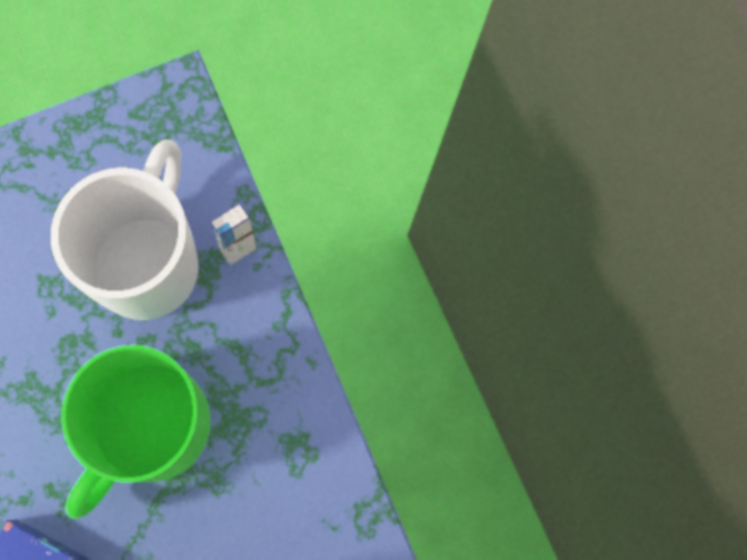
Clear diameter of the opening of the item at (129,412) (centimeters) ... 7.3
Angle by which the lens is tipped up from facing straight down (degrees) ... 14
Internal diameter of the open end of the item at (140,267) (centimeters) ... 7.1
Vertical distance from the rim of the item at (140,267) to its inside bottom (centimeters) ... 8.2
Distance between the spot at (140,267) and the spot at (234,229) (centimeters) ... 9.3
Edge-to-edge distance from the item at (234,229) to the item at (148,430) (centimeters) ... 7.7
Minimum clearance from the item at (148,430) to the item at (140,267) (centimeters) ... 2.6
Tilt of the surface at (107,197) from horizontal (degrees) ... 89
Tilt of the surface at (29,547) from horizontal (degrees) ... 0
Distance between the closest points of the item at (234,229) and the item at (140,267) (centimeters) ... 1.4
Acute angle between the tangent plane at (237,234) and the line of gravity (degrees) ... 1
